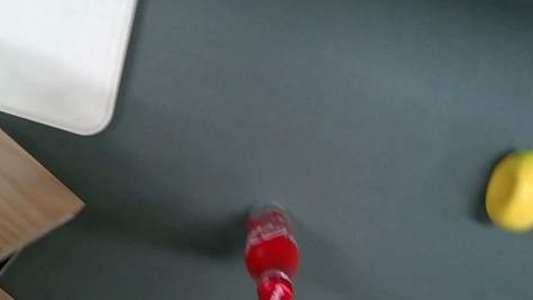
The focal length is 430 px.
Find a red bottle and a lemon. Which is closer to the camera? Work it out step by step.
Red bottle: pixel (270, 257), depth ≈ 38.2 cm
Lemon: pixel (518, 190), depth ≈ 44.4 cm
Compare the depths: 38.2 < 44.4
Closer to the camera: red bottle
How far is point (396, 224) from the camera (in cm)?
51.2
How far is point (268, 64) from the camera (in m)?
0.47
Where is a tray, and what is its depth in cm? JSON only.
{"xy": [26, 17], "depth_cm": 47.9}
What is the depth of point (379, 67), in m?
0.47
